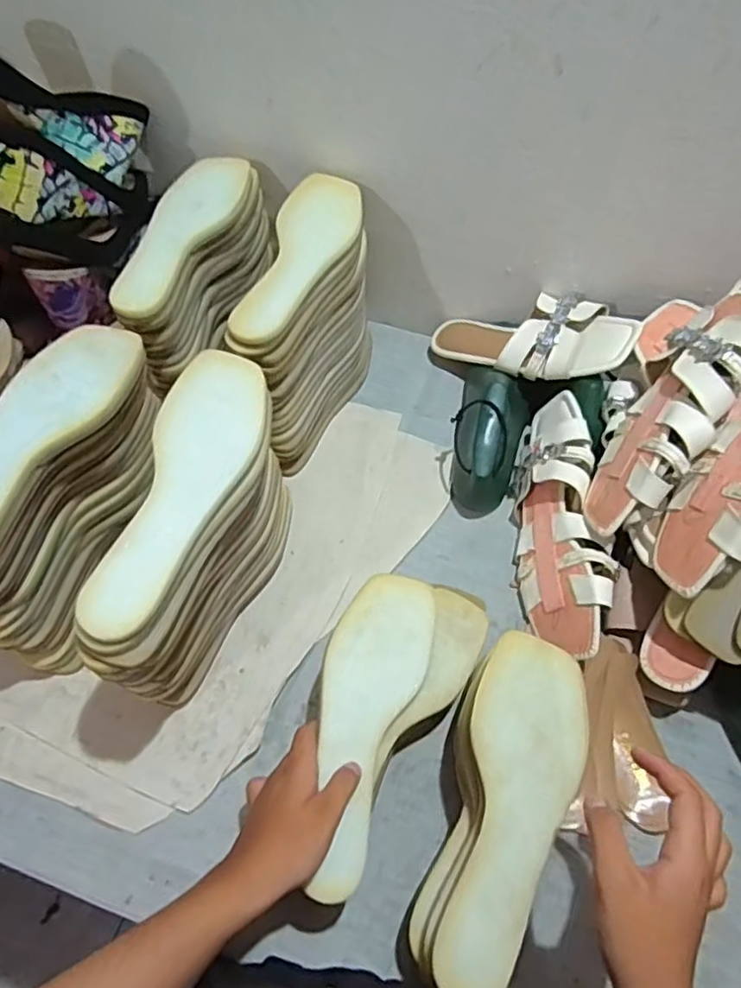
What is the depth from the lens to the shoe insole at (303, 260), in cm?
62.0
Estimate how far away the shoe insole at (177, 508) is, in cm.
46.8
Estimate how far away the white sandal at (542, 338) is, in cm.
71.7
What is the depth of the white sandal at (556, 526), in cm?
64.6
